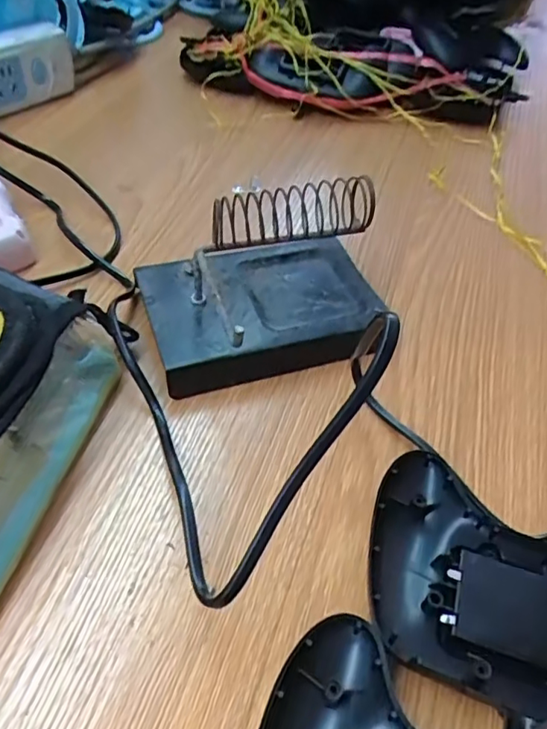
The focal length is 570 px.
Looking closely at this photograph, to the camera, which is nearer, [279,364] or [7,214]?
[279,364]

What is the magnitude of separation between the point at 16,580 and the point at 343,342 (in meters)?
0.186

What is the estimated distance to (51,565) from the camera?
8.86 inches

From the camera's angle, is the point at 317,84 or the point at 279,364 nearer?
the point at 279,364

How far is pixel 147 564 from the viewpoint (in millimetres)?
228

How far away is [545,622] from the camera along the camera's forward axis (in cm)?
21.1

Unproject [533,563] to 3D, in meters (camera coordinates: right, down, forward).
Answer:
(0.105, 0.080, 0.228)

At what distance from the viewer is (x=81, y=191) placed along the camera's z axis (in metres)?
0.393

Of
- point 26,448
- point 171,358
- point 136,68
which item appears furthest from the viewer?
point 136,68

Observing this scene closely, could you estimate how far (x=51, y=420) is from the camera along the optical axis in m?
0.251

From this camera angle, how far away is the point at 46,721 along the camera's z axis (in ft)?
0.624

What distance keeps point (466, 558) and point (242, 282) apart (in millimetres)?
187

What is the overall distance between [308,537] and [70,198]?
29.0 cm

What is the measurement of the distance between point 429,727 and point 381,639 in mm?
35

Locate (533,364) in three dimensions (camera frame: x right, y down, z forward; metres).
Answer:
(0.149, 0.000, 0.323)

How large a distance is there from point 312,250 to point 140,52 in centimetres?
42.7

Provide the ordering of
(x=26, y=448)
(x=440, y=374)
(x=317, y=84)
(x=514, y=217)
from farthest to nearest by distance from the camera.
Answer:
(x=514, y=217) → (x=317, y=84) → (x=440, y=374) → (x=26, y=448)

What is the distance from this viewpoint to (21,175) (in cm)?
41.0

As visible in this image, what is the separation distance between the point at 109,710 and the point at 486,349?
256 mm

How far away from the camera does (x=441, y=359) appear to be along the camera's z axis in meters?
0.315

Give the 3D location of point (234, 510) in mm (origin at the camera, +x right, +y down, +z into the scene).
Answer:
(-17, 64, 248)

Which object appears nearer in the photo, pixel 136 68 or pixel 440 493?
pixel 440 493

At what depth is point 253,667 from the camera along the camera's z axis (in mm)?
205
